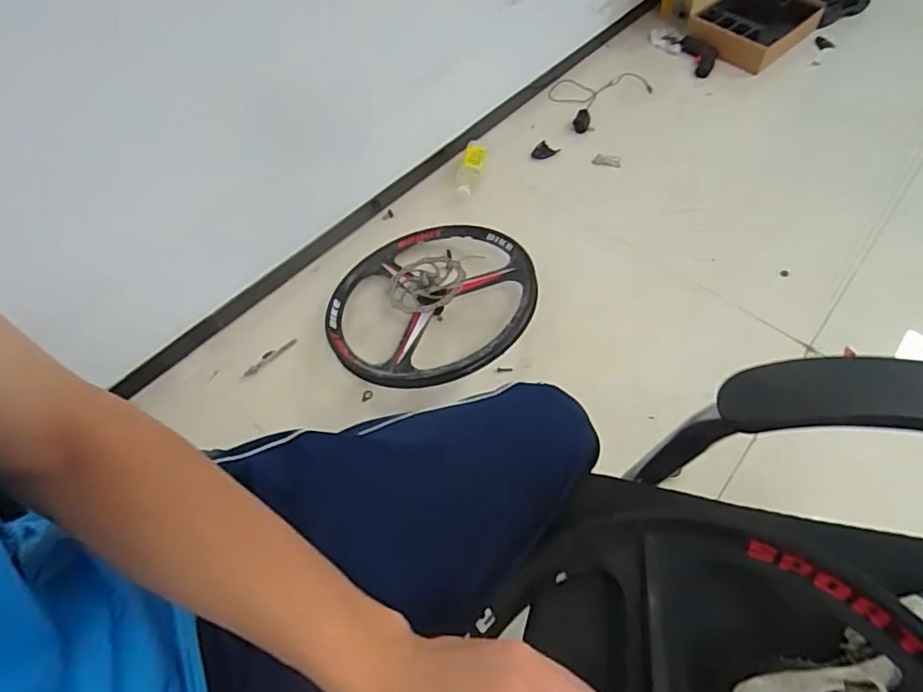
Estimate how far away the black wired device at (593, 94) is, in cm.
162.5
